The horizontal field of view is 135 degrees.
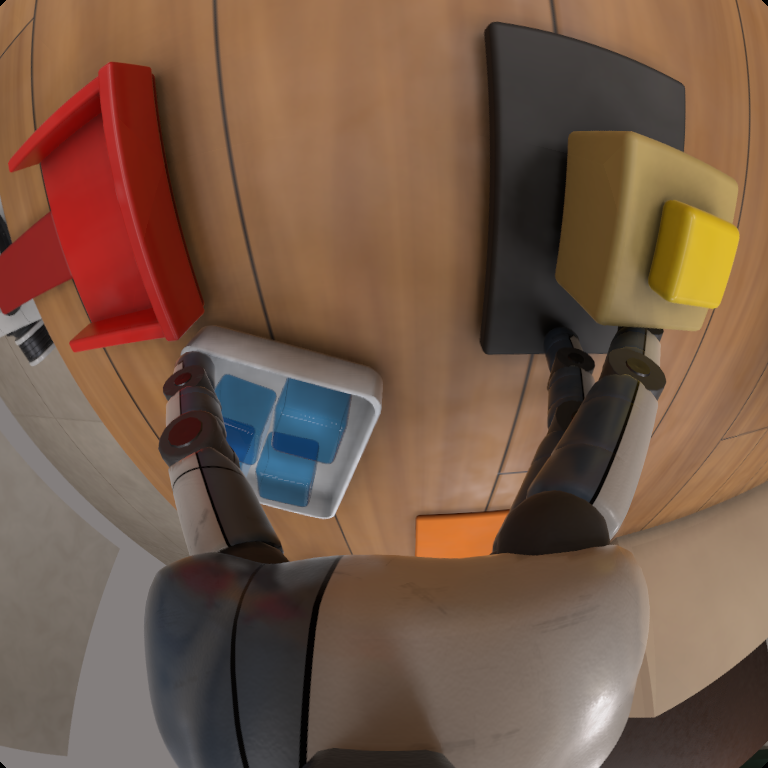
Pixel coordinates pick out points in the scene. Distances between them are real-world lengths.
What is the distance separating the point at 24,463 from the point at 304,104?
15.472 ft

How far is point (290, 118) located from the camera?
0.292 ft

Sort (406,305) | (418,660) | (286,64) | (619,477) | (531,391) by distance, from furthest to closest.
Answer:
(531,391)
(406,305)
(286,64)
(619,477)
(418,660)

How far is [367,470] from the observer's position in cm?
21.8

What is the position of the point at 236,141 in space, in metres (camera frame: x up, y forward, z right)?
(0.095, 0.093, -0.058)

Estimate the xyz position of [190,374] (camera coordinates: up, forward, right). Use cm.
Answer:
(0.4, 11.2, -7.6)

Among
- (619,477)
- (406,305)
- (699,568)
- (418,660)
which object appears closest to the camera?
(418,660)

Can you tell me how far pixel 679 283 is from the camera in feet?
0.174

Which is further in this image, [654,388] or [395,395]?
[395,395]

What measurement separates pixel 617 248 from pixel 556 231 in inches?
1.85

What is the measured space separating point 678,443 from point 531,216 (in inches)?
9.99

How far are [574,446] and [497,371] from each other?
11.4 cm

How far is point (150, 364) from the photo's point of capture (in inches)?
6.53

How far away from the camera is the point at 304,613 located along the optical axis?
0.088ft

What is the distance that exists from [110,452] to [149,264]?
2.241 m

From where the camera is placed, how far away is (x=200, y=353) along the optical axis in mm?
128

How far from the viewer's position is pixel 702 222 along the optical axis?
0.042 metres

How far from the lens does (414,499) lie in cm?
24.2

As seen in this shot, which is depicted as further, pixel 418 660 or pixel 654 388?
pixel 654 388

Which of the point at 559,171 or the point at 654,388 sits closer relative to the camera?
the point at 654,388

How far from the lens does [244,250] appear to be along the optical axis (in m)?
0.124

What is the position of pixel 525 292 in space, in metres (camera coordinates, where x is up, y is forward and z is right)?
(0.037, 0.120, 0.057)

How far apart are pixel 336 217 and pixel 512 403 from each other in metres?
0.133
